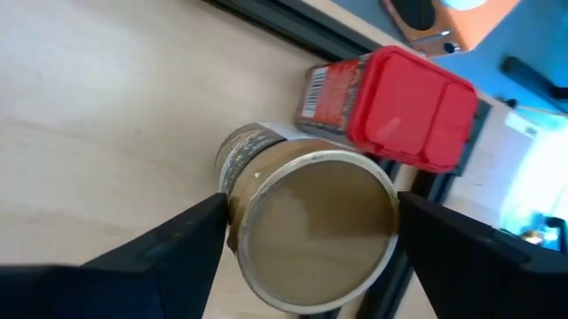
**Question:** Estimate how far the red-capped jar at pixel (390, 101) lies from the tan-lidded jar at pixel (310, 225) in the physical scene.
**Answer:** roughly 7.4 cm

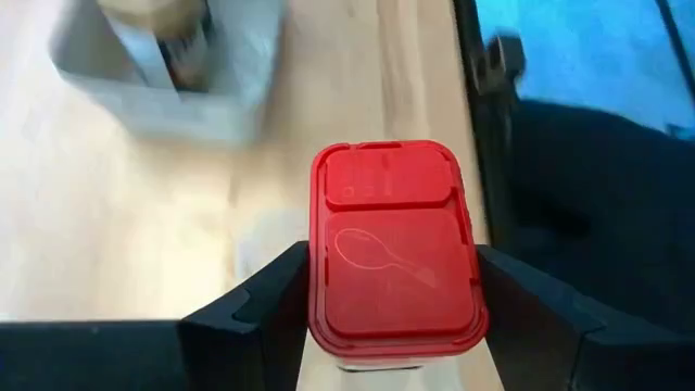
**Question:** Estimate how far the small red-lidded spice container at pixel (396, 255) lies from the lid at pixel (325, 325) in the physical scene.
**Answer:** roughly 2.6 cm

